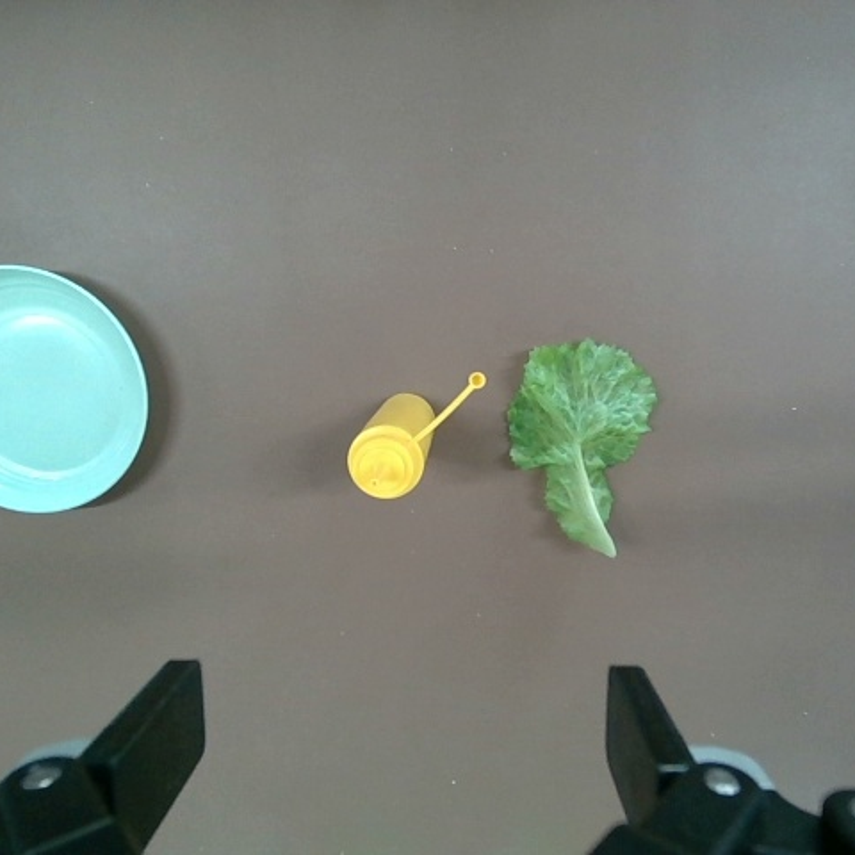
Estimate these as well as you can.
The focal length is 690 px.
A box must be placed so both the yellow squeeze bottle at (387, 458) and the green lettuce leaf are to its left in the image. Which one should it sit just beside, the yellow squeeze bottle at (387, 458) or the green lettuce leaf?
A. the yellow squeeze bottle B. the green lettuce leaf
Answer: B.
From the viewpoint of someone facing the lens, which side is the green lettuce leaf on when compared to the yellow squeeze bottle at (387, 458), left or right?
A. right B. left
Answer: B.
